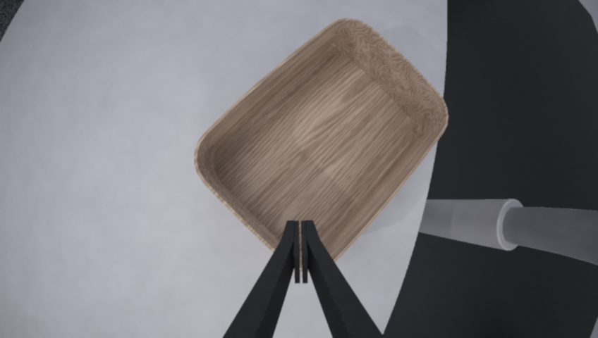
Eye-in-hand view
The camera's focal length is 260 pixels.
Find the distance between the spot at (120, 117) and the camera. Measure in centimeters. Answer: 32.1 cm
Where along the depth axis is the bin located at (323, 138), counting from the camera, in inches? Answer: 13.4 in
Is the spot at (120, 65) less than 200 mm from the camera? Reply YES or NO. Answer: NO
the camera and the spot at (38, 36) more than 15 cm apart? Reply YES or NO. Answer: YES
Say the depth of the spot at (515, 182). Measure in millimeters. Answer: 1394 mm
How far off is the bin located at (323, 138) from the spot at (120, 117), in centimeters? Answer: 29.5 cm
